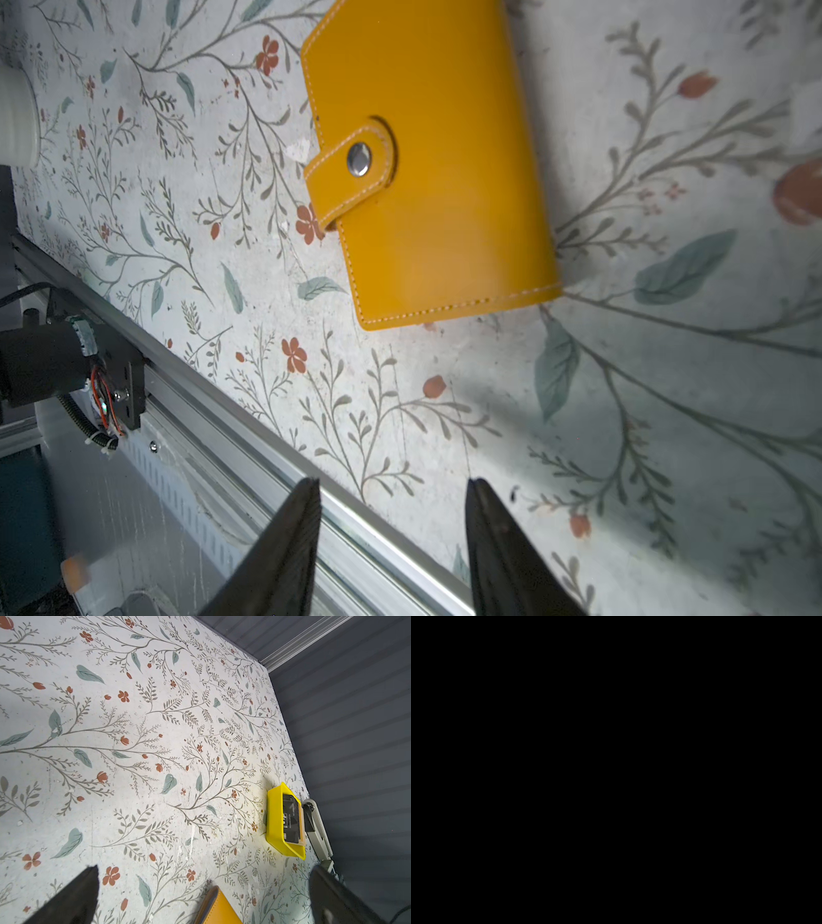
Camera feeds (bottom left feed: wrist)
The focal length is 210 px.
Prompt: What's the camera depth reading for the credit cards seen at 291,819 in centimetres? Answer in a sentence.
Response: I'd estimate 45.0cm.

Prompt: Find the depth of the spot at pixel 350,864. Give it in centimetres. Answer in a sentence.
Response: The camera is 68.5cm from the spot at pixel 350,864.

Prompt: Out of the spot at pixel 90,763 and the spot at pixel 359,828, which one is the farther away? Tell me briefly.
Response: the spot at pixel 359,828

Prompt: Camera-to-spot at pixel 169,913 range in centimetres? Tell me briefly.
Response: Roughly 24.6cm.

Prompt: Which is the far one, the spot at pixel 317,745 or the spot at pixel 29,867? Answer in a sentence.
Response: I think the spot at pixel 317,745.

